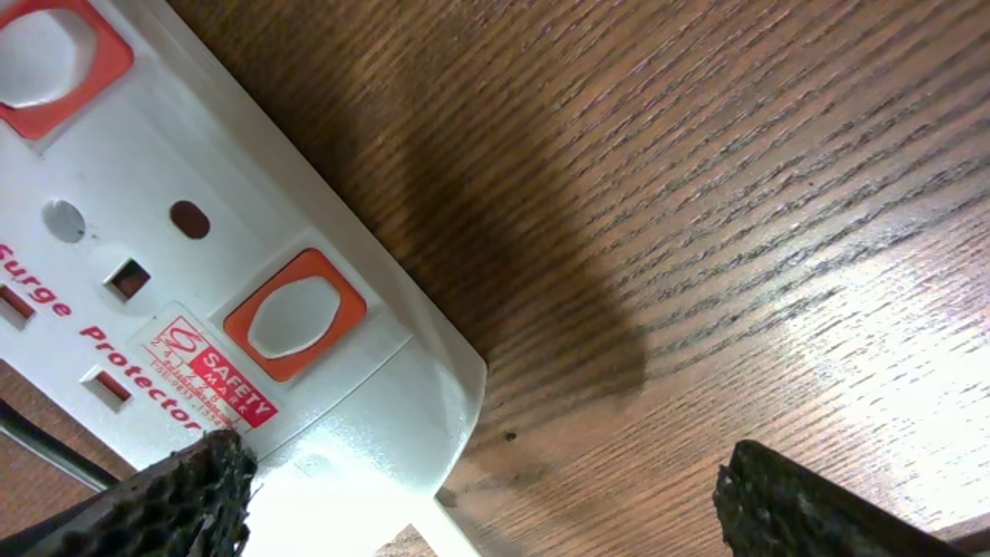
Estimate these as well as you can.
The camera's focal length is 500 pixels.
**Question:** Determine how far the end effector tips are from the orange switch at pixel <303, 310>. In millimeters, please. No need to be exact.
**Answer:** 45 mm

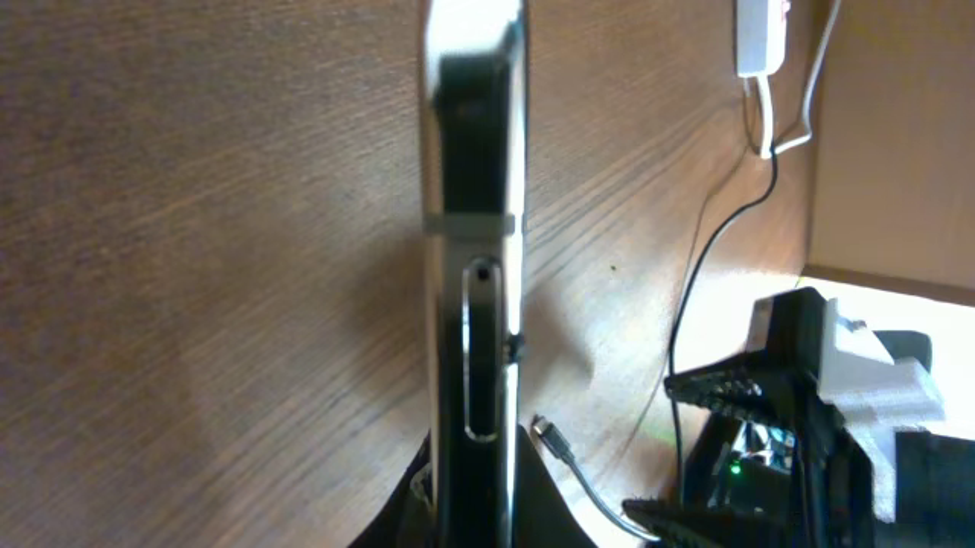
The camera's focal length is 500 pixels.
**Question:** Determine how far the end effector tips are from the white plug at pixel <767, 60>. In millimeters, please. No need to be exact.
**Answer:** 445 mm

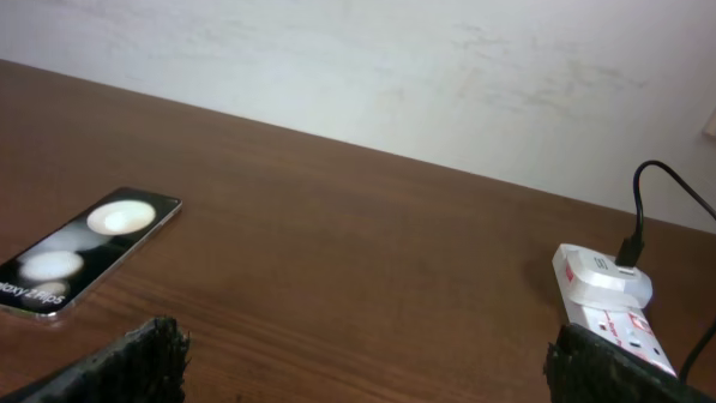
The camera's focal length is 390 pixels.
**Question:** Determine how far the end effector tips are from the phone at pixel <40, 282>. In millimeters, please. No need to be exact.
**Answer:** 314 mm

